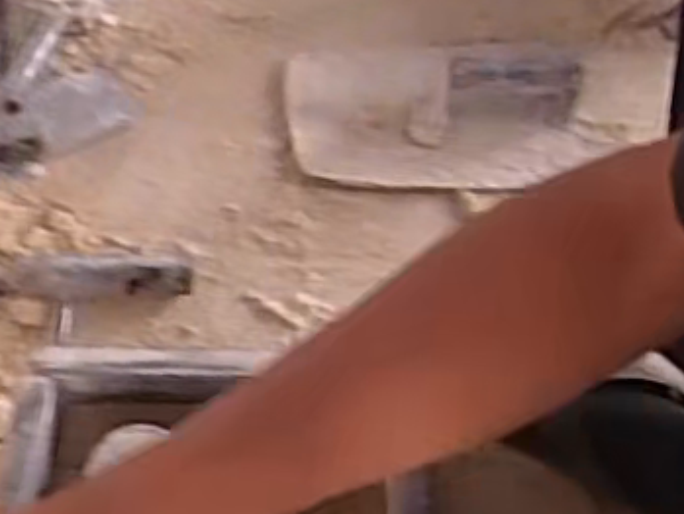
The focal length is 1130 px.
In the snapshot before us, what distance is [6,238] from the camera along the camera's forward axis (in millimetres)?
841

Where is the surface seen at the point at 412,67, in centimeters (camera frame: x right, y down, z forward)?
(5.9, -15.8, 93.6)

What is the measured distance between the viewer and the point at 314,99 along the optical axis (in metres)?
0.916

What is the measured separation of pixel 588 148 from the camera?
910 millimetres

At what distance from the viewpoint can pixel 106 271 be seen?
0.814m

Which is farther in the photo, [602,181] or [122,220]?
[122,220]

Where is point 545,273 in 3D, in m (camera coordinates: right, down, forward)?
(0.076, 0.006, 0.424)

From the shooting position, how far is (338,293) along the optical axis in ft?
2.779

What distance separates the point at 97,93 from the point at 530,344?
56.6cm

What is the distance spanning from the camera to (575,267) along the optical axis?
42.1 cm

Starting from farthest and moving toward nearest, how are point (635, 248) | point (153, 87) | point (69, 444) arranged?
point (153, 87) > point (69, 444) > point (635, 248)

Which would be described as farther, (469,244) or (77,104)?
(77,104)

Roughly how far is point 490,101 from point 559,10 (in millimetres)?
124

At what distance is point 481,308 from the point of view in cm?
43.1

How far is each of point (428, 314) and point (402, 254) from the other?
428mm

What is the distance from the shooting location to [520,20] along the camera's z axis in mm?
973

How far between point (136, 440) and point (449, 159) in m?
0.359

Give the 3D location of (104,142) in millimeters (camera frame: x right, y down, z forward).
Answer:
(-190, -92, 896)

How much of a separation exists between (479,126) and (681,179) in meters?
0.512

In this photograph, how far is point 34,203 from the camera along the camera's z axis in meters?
0.875

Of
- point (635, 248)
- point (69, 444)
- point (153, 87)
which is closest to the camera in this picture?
point (635, 248)

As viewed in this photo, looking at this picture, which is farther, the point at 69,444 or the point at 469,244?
the point at 69,444

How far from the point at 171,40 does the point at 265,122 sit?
12.2cm
